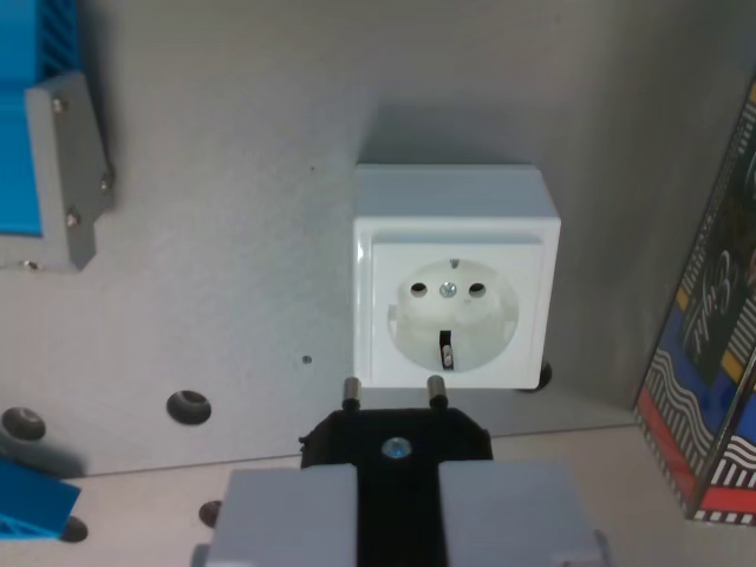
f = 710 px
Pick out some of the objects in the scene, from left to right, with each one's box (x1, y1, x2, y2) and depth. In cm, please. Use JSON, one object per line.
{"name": "blue plastic part", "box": [0, 458, 80, 540], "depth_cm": 28.9}
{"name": "blue plastic part", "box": [0, 0, 82, 236], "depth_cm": 20.0}
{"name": "white power socket", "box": [353, 165, 560, 389], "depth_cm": 21.4}
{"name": "colorful patterned box", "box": [636, 82, 756, 526], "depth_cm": 24.7}

